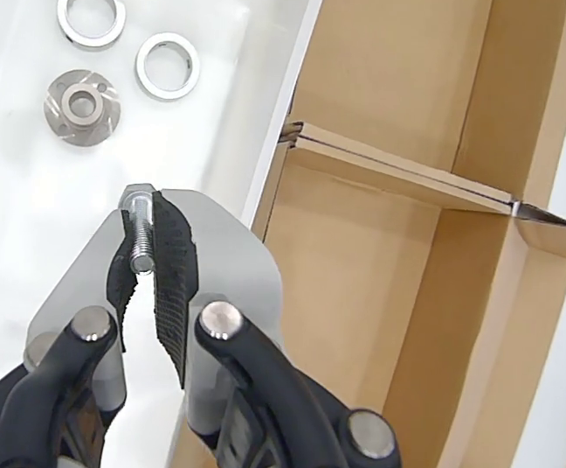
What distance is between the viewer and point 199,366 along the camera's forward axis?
0.085 meters

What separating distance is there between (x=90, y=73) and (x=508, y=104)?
365 mm

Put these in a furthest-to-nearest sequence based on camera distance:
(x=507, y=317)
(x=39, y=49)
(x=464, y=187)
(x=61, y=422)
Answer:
1. (x=507, y=317)
2. (x=464, y=187)
3. (x=39, y=49)
4. (x=61, y=422)

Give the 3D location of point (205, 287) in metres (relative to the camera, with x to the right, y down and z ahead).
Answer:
(-0.018, 0.012, 0.096)

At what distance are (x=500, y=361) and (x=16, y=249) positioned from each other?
557 mm

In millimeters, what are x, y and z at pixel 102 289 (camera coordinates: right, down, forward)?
(-42, 13, 93)

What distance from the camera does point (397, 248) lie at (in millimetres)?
431

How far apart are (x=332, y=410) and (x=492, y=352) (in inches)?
19.38

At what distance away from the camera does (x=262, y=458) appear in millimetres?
76

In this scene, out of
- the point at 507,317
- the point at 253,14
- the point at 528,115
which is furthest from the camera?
the point at 507,317

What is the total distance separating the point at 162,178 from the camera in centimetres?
32.3

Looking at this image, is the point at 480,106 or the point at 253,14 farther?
the point at 480,106

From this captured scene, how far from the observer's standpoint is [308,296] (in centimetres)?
39.6

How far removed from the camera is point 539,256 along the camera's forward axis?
22.53 inches

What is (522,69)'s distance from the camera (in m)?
0.414

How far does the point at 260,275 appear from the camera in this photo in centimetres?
10.1

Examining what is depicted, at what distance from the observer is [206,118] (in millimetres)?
330

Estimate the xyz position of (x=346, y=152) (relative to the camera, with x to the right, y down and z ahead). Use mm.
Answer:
(43, -57, 315)

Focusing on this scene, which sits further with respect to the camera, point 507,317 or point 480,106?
point 507,317

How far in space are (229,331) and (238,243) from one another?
27 millimetres

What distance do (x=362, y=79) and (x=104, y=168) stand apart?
0.777ft

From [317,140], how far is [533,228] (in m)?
0.243

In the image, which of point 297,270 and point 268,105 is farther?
point 297,270
